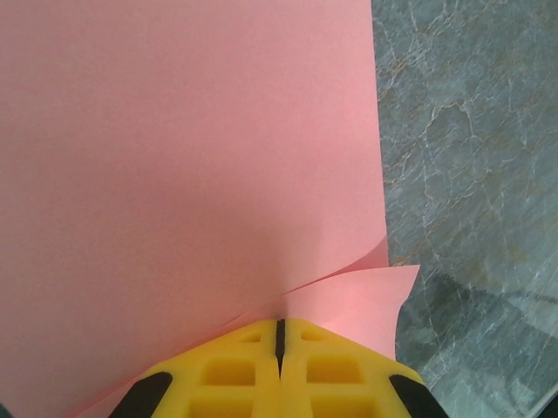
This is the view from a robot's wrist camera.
Query: Would you say the paper sheet located at (193, 157) lies more than 28 mm from where the camera is? Write 1 for yes and 0 for no.
Result: 1
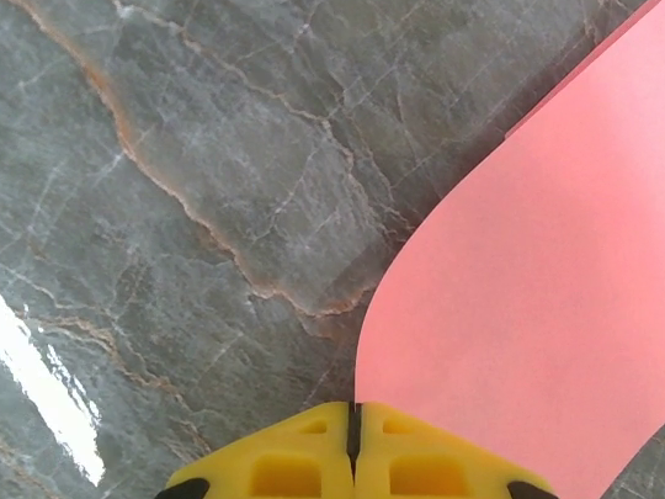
Query: Would you say the curled pink sheet located at (576, 287) lies more than 70 mm from where the camera is? Write 1 for yes and 0 for no.
Result: 1
